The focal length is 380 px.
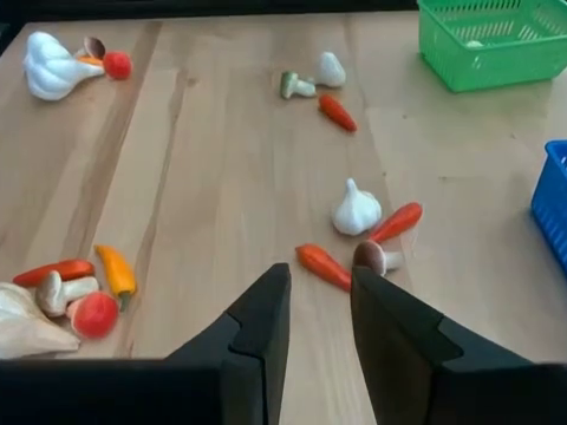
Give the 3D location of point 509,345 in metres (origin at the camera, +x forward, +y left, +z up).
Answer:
(0.239, -0.143, -0.084)

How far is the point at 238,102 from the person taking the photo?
15.68 inches

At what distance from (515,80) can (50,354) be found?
0.48m

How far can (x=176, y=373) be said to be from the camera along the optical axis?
0.114 ft

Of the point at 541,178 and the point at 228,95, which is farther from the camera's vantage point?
the point at 228,95

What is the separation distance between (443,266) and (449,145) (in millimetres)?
133

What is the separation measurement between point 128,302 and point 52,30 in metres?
0.43

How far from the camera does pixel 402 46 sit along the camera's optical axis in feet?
1.51

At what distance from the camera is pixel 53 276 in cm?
24.8

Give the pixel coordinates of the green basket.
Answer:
(507, 40)

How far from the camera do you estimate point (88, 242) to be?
29.1 centimetres

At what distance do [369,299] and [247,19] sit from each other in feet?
1.67

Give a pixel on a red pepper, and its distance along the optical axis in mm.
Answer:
(395,221), 288 mm

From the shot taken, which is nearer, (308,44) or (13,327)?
(13,327)

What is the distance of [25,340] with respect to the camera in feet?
0.73

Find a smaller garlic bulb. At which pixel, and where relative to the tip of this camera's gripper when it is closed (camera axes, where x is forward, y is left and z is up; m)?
[357,209], offset (0.168, -0.042, 0.021)

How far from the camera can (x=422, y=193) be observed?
318 mm

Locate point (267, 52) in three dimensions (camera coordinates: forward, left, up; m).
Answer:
(0.457, 0.019, 0.191)

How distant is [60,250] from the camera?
28.7 centimetres

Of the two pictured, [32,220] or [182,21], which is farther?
[182,21]
